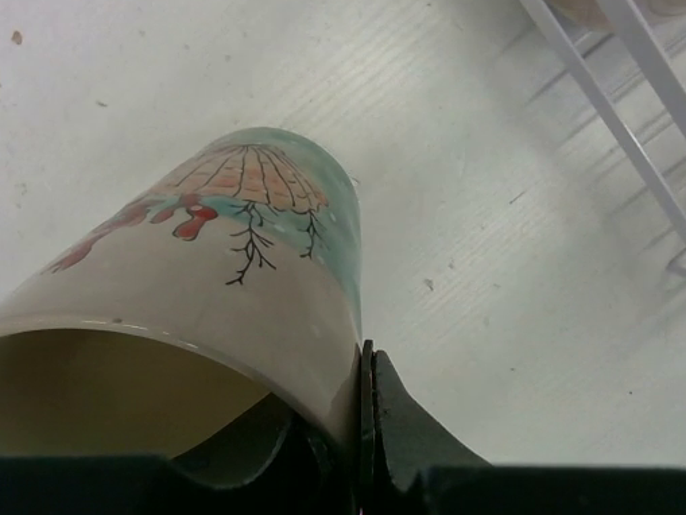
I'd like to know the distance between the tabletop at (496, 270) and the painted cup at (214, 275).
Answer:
About 20.0 cm
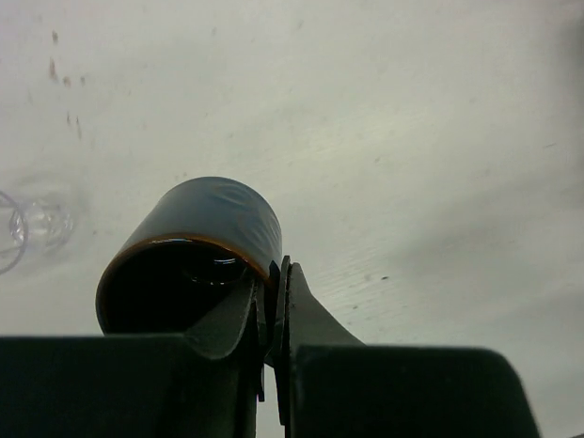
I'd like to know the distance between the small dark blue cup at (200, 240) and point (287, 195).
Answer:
About 21.8 cm
